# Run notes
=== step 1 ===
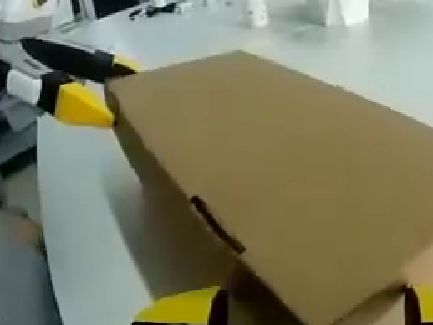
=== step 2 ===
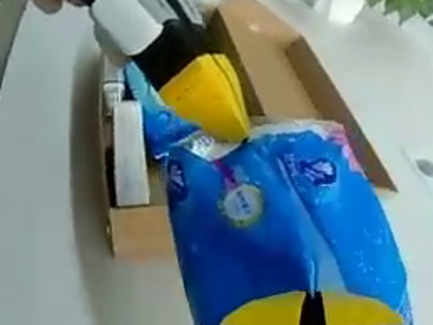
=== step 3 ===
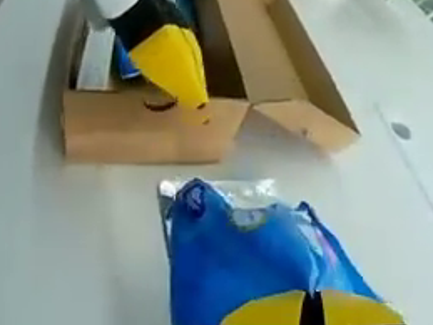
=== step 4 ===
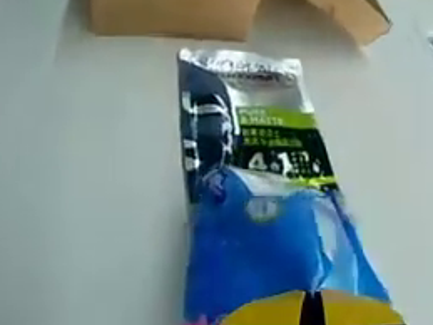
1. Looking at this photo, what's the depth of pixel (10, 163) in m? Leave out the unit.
0.231
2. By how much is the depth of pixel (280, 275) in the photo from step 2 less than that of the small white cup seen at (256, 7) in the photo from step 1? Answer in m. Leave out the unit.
0.621
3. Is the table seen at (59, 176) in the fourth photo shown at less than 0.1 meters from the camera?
No
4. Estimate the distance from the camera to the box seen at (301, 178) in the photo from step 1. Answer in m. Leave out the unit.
0.142
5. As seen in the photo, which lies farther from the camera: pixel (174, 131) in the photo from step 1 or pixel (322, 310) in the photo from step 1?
pixel (174, 131) in the photo from step 1
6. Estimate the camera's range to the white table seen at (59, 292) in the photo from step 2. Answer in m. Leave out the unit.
0.270
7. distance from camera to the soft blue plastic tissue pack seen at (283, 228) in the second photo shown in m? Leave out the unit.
0.129
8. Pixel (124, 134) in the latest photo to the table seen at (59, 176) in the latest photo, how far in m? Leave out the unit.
0.059
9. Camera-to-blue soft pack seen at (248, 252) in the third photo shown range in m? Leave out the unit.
0.139
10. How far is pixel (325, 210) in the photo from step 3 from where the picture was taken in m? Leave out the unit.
0.360
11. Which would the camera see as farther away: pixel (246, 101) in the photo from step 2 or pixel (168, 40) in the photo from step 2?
pixel (246, 101) in the photo from step 2
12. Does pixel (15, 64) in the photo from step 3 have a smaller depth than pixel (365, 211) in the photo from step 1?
No
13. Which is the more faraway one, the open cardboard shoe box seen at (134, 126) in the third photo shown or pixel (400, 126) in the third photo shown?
pixel (400, 126) in the third photo shown
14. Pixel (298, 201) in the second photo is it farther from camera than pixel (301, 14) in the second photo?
No
